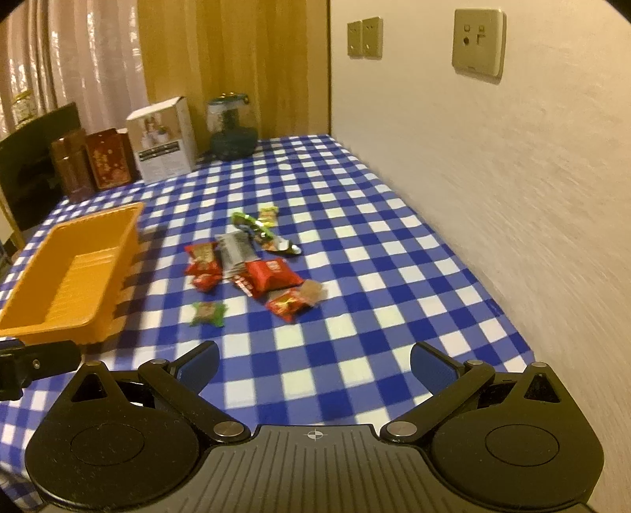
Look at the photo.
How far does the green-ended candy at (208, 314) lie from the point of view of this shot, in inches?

About 12.1 in.

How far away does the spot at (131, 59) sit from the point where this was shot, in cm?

Depth: 102.5 cm.

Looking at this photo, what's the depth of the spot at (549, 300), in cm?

I'd estimate 23.5 cm.

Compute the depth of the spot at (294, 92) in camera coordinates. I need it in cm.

I'd estimate 71.3 cm.

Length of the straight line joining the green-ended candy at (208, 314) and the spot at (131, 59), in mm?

Just about 1629 mm.

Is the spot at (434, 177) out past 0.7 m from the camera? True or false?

False.

